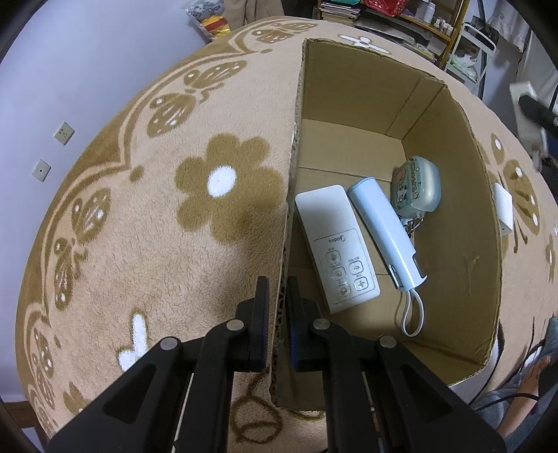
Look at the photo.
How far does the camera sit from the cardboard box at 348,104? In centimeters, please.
19.0 cm.
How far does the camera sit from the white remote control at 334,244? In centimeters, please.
17.3 cm.
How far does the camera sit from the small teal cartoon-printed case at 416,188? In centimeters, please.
15.6 cm.
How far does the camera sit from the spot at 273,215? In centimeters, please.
19.5 cm.
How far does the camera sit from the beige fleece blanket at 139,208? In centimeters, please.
20.3 cm.
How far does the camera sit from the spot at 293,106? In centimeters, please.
23.3 cm.
